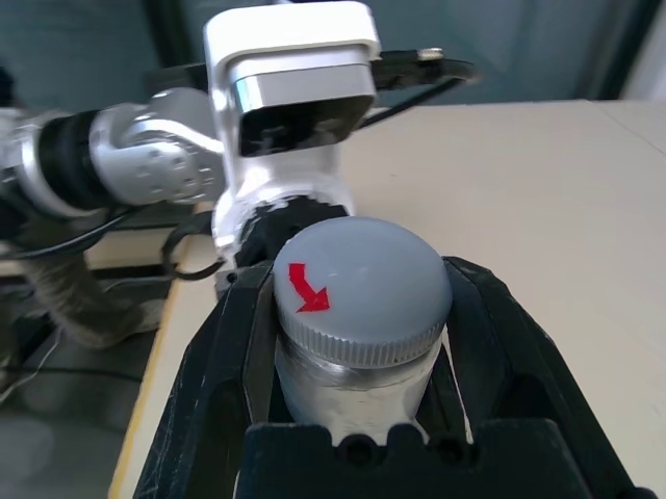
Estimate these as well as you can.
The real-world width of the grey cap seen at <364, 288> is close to 0.047 m.
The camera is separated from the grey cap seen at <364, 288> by 0.105 m.
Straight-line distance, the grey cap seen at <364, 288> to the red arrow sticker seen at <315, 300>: 0.013 m.
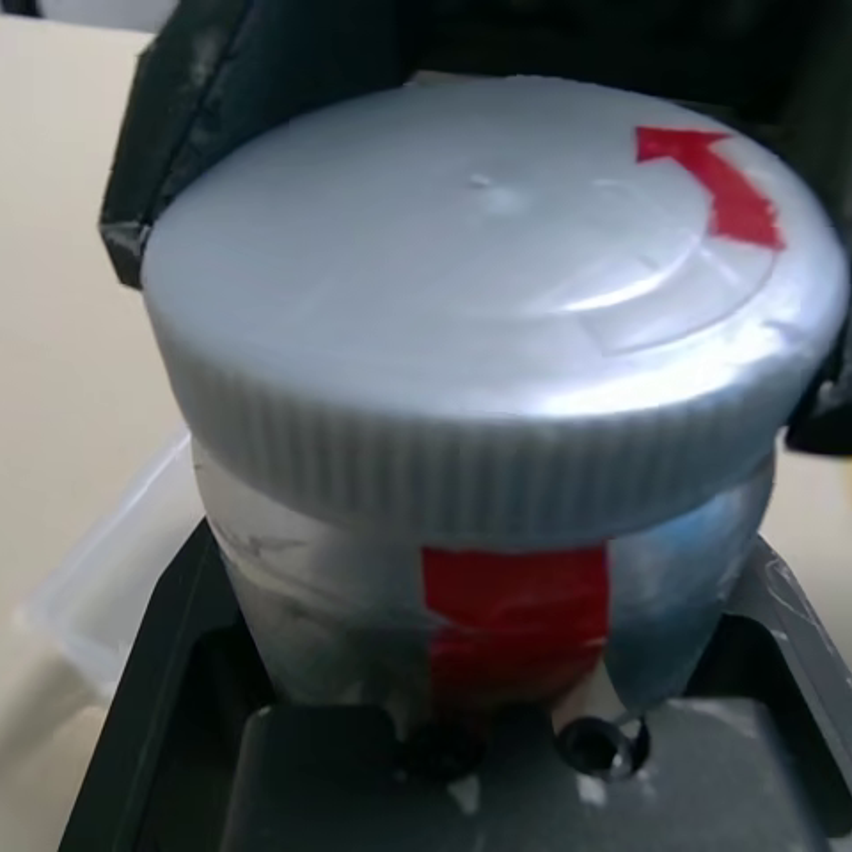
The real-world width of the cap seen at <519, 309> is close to 0.059 m.
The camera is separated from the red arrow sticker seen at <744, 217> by 0.064 m.
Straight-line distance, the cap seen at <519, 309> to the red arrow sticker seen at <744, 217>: 0.025 m.
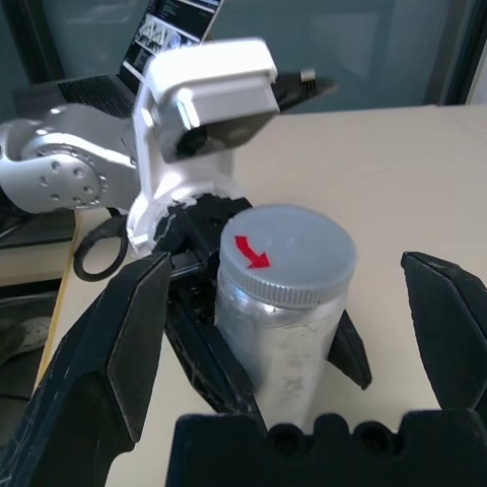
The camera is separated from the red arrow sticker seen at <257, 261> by 0.143 m.
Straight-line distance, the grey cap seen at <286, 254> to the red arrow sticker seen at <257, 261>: 0.012 m.
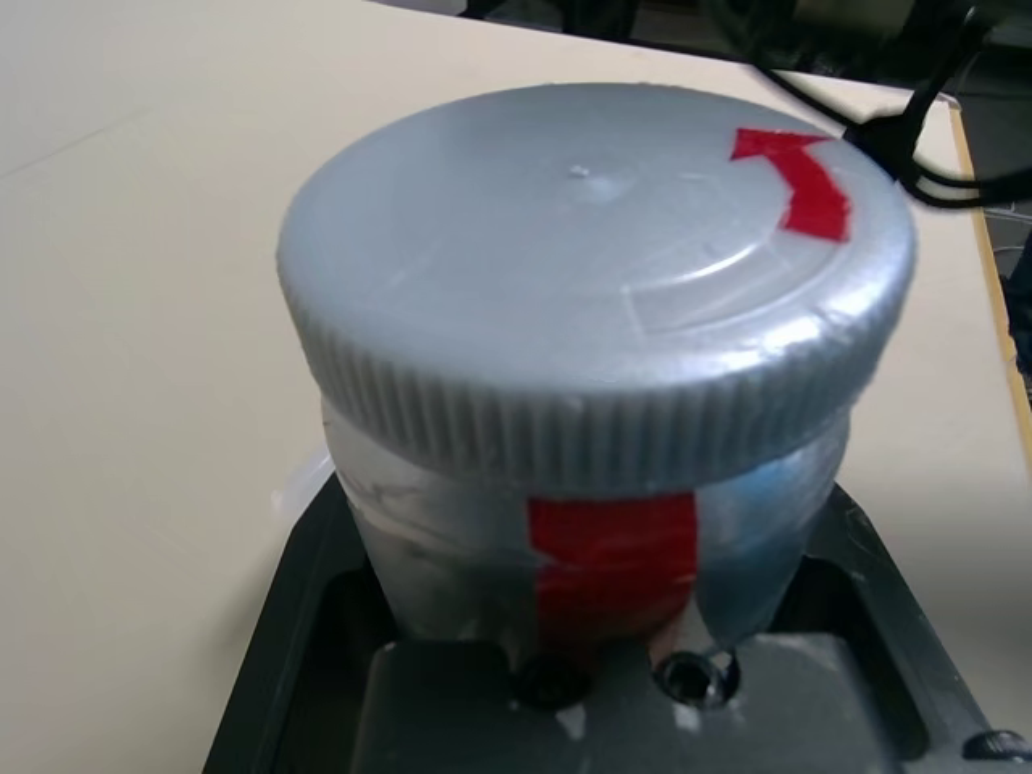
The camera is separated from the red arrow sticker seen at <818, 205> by 0.063 m.
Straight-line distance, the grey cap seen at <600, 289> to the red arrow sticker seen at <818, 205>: 0.026 m.
